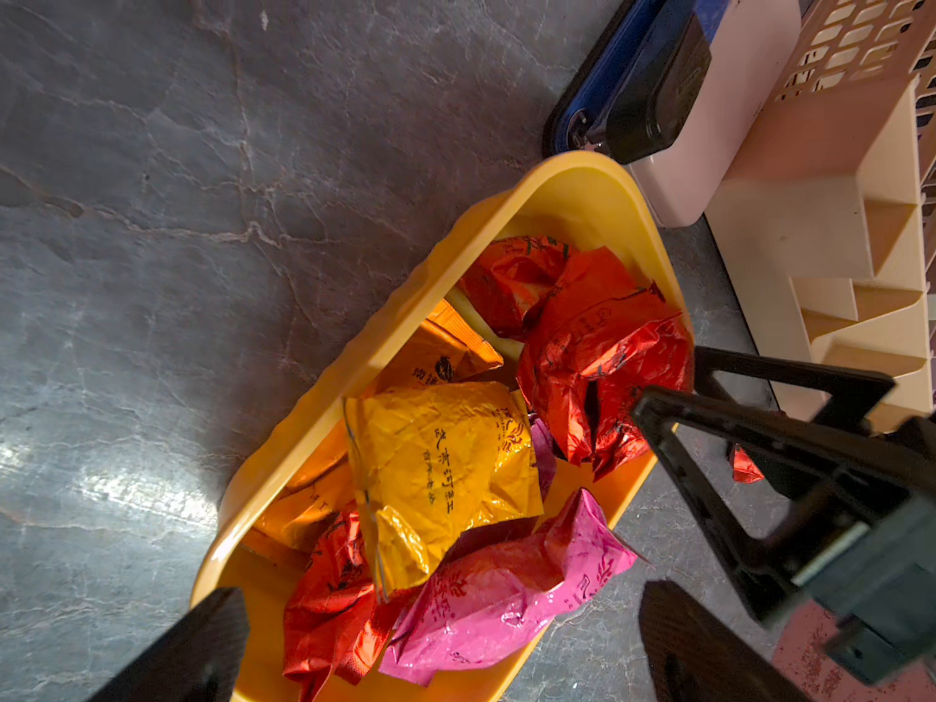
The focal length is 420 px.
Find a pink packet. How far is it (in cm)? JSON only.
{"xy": [488, 601], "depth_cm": 17.0}
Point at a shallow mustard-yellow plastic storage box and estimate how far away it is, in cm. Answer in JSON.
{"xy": [578, 202], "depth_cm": 19.3}
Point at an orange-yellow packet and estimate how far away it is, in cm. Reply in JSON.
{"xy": [442, 454], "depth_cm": 14.1}
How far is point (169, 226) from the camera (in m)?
0.16
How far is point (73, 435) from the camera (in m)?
0.15
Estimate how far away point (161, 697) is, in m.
0.07
